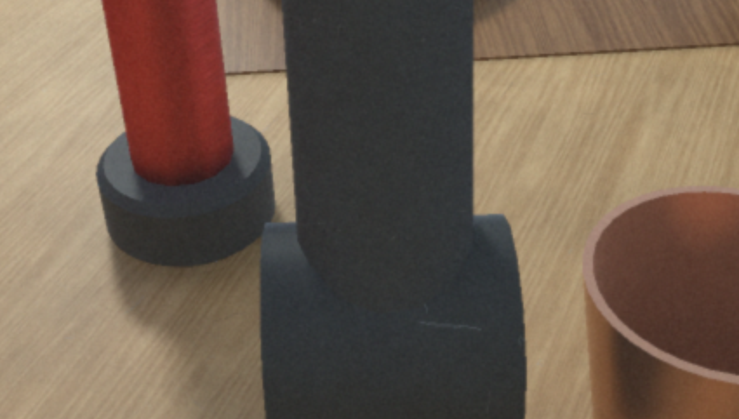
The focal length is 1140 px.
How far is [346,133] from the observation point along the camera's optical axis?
26.8 cm

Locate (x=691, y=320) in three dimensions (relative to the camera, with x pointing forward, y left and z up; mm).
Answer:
(393, -107, -37)

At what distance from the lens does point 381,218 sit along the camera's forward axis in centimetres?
27.6

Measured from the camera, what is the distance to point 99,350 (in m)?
0.452

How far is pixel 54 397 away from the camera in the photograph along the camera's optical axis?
43.3 cm

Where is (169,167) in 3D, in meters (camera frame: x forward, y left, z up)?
(0.470, 0.084, 0.017)

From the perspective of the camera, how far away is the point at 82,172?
0.543m

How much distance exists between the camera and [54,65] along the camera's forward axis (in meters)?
0.622

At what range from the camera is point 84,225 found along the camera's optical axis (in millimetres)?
513

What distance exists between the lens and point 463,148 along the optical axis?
28.0 cm

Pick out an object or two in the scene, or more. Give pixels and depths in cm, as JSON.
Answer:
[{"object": "cup", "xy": [727, 315], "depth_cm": 38.9}]
